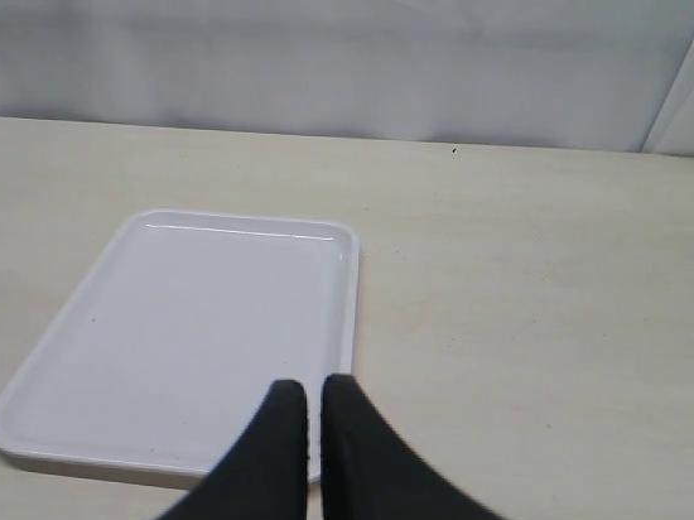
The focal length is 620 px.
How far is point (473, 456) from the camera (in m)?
0.343
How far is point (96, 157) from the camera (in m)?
0.659
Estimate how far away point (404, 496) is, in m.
0.073
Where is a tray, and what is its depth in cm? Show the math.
Pixel: (198, 308)
Edge pixels: (45, 332), (351, 356)
Span in the image = sqrt((351 - 45)**2 + (356 - 332)**2) = 307 px
Actual span ~ 20.0 cm
Depth = focal length * actual span / span in the image = 620 * 20.0 / 307 = 40.4 cm
